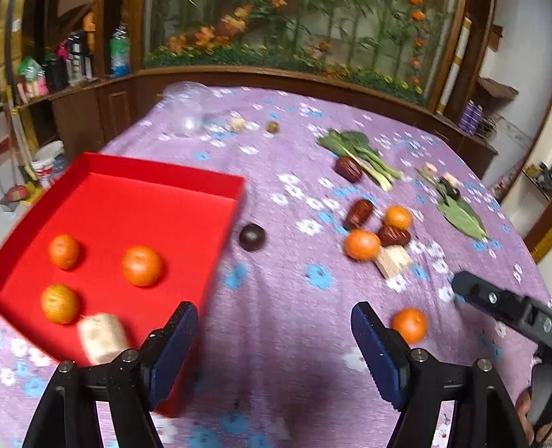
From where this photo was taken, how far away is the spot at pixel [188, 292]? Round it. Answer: It's 0.19 meters away.
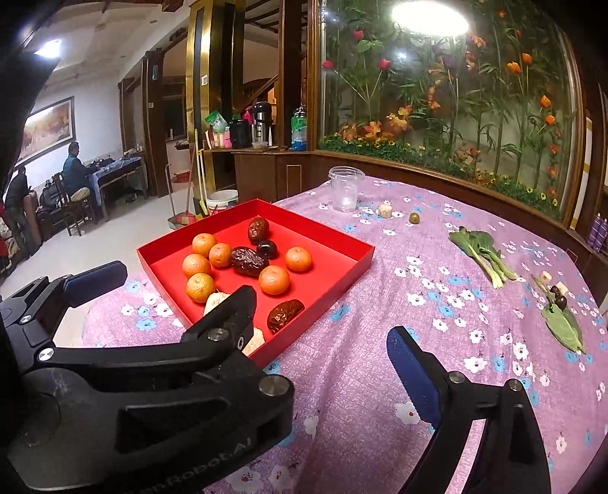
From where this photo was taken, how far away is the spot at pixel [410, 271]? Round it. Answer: It's 0.31 meters away.
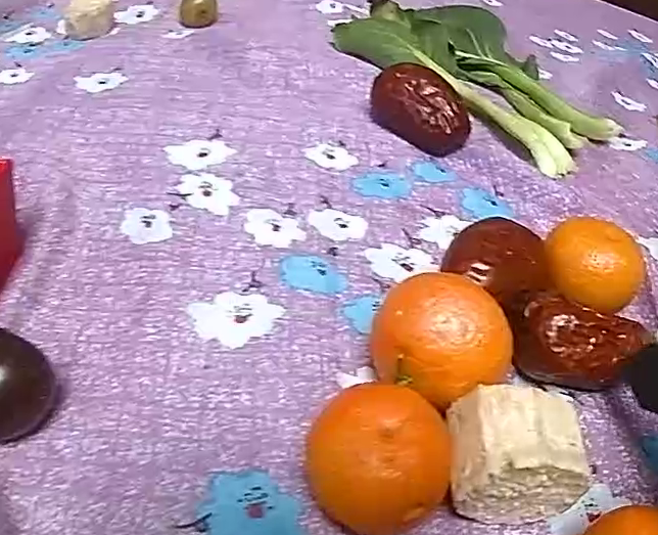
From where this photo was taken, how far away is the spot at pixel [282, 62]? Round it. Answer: It's 0.33 meters away.
